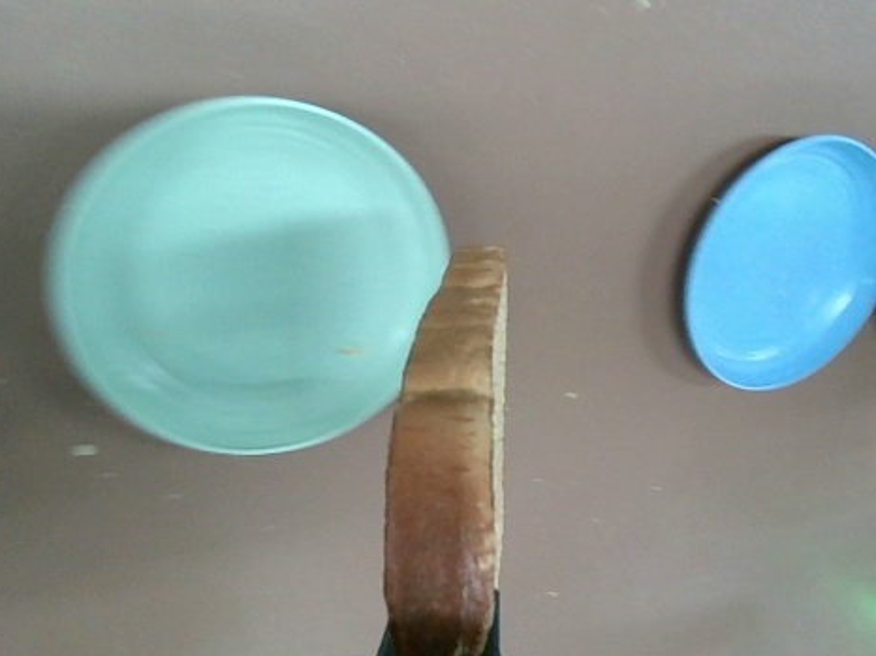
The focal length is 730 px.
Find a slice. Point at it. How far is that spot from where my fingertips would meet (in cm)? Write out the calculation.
Where the fingertips would meet: pixel (445, 629), depth ~ 16.4 cm
Slice: pixel (444, 461), depth ~ 11.6 cm
Forward = object depth - fingertip depth = 11.6 - 16.4 = -4.8 cm
Right of the fingertips ~ 0.3 cm
Down from the fingertips ~ -4.5 cm
Total distance = sqrt(forward**2 + right**2 + down**2) = sqrt((-4.8)**2 + 0.3**2 + (-4.5)**2) = 6.6 cm
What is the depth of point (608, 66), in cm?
42.9
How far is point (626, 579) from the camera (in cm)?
61.0
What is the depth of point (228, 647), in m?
0.480
